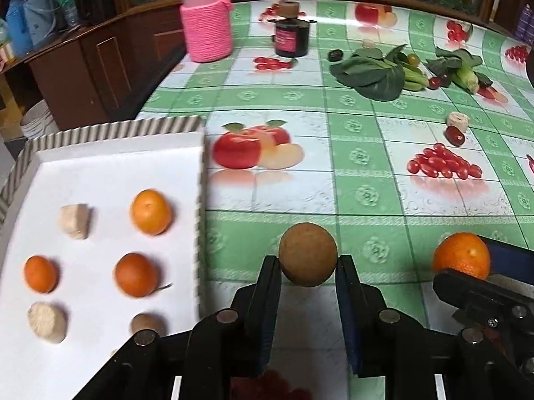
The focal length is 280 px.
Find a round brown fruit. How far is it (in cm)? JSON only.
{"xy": [307, 259], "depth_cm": 10.8}
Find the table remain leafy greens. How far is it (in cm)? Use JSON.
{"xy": [373, 73], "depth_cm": 34.4}
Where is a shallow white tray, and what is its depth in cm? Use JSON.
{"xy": [109, 163], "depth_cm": 22.6}
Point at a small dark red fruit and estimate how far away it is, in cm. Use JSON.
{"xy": [454, 135], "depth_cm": 28.2}
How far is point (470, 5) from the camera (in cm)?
100.9
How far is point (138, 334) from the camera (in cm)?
6.4
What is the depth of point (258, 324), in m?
0.08
